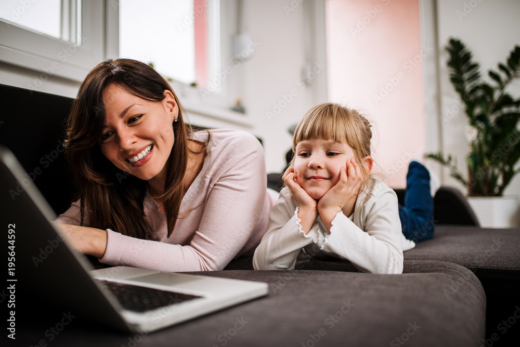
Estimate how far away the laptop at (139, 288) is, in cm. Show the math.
Edge pixels: (0, 154), (267, 293)
Actual span ≈ 33.0 cm
Span in the image = sqrt((267 - 0)^2 + (293 - 154)^2) = 301 px
Focal length ≈ 360 px
Depth = focal length * actual span / span in the image = 360 * 33.0 / 301 = 39.5 cm
